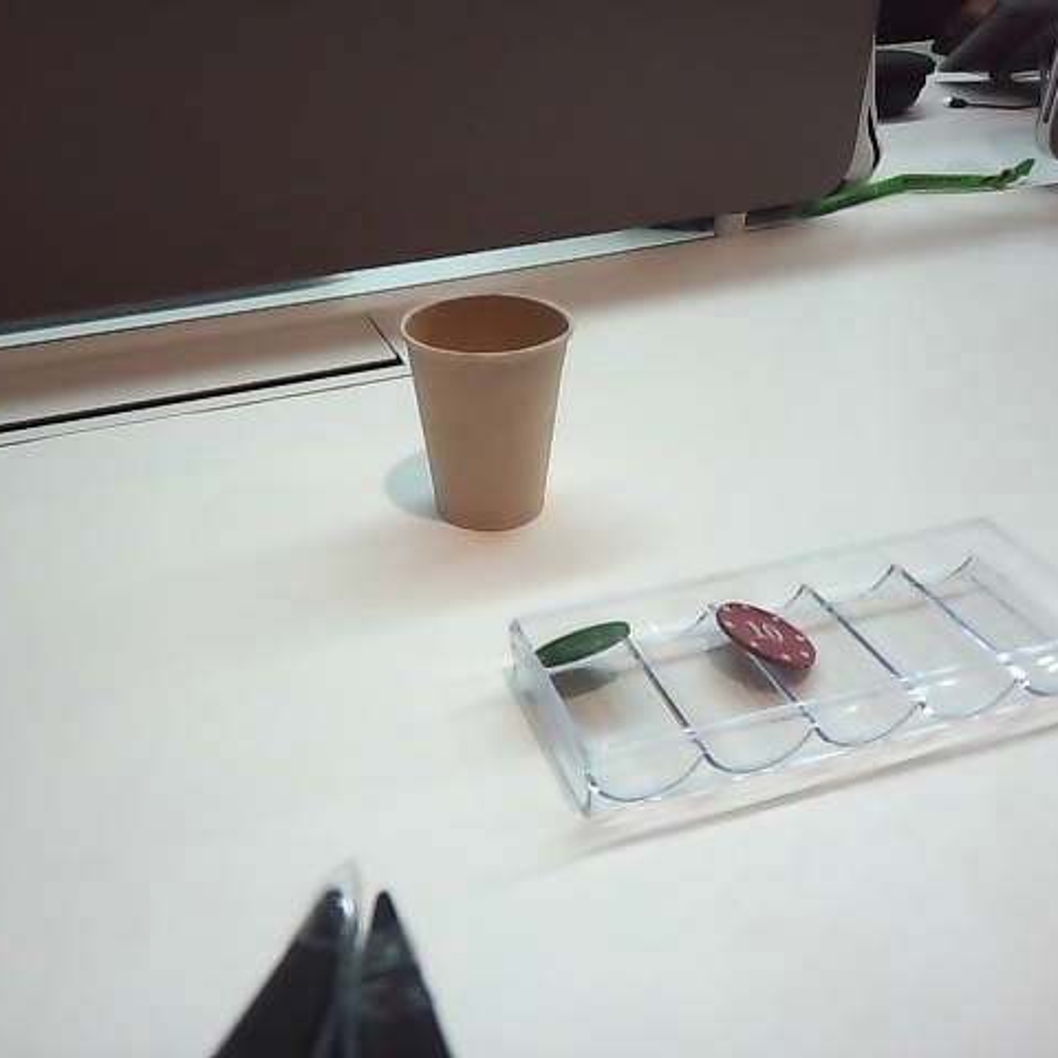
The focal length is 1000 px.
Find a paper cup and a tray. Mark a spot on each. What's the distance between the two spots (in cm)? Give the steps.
Paper cup: pixel (488, 411), depth ≈ 41.6 cm
Tray: pixel (1028, 640), depth ≈ 37.9 cm
Gap across the image ≈ 22.1 cm
Depth gap = 41.6 − 37.9 = 3.7 cm
Total distance = √(gap across the image² + depth gap²) = √(22.1² + 3.7²) = 22.4 cm
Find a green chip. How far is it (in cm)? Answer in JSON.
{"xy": [585, 644], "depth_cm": 35.8}
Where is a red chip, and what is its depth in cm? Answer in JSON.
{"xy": [763, 635], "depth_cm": 37.3}
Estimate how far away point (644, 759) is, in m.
0.34
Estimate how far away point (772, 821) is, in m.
0.31
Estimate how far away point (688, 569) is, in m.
0.43
